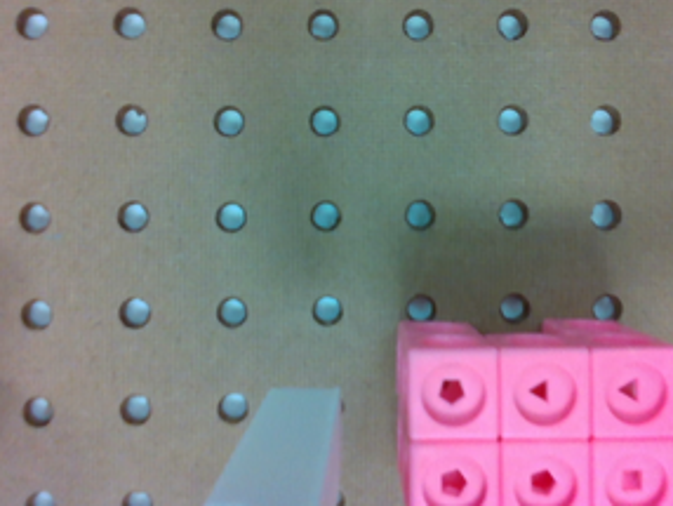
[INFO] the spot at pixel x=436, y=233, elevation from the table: 0.0 cm
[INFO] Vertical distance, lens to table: 18.4 cm
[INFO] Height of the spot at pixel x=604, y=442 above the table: 3.8 cm
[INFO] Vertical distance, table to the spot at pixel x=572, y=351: 3.7 cm
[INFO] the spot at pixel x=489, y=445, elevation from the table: 3.8 cm
